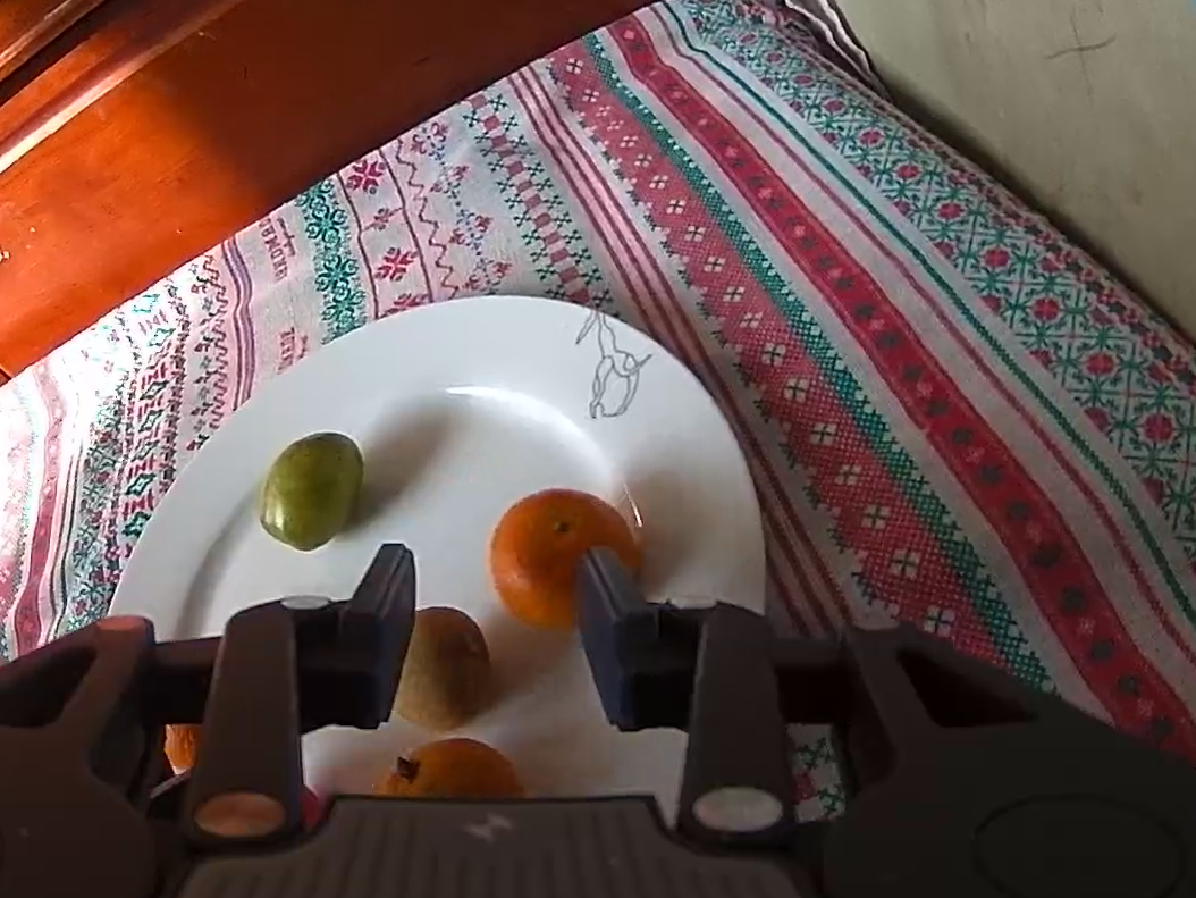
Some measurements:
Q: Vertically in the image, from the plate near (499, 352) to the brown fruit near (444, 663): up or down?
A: down
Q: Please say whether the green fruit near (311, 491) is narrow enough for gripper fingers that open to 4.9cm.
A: Yes.
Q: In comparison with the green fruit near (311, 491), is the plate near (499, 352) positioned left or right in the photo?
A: right
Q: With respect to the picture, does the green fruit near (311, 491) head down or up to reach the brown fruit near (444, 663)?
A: down
